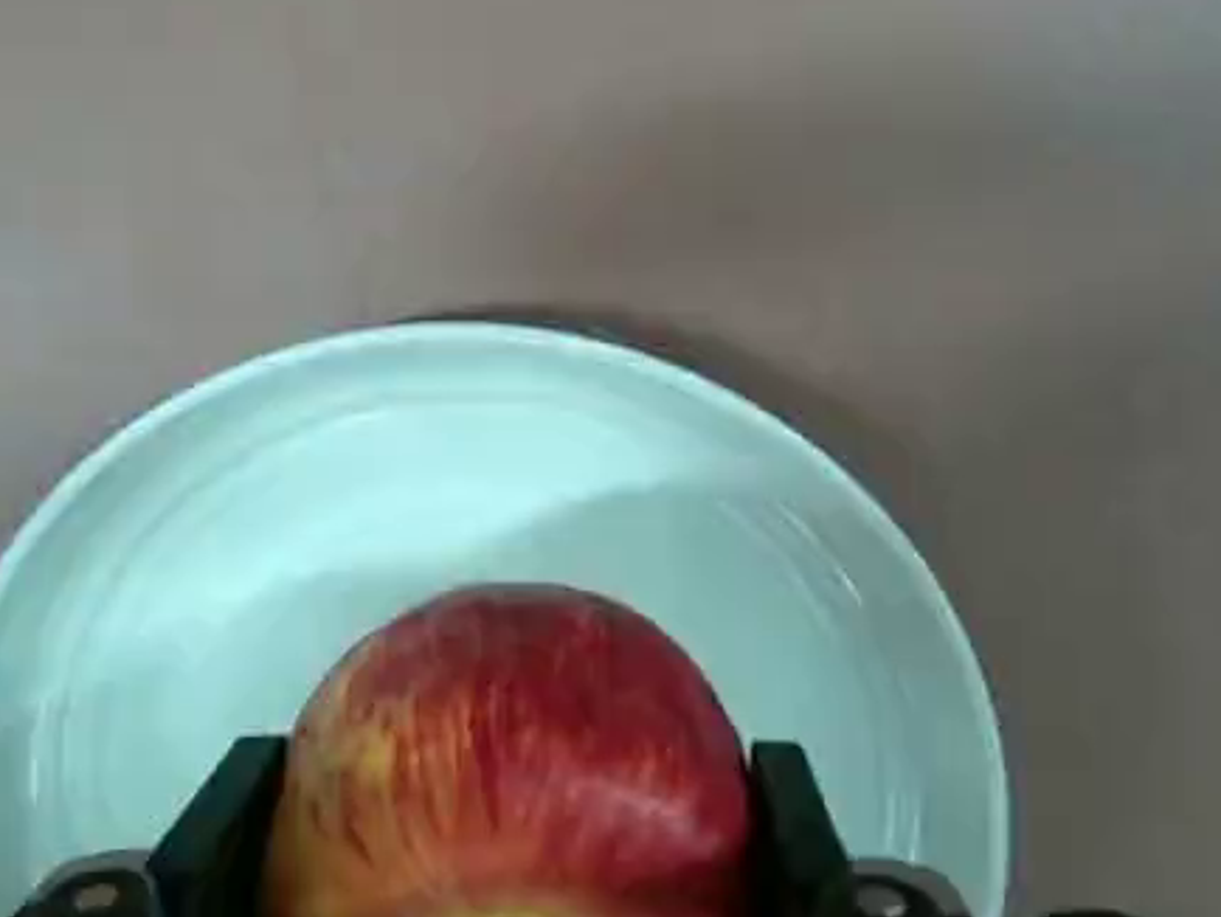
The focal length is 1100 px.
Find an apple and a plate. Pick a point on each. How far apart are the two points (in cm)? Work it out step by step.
Apple: at (504, 862), depth ≈ 11.7 cm
Plate: at (341, 479), depth ≈ 20.3 cm
Difference in the image plane ≈ 5.2 cm
Depth difference = 20.3 − 11.7 = 8.6 cm
Distance = √(difference in the image plane² + depth difference²) = √(5.2² + 8.6²) = 10.0 cm
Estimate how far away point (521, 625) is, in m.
0.136
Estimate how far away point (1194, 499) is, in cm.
21.2
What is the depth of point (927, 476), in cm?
21.2
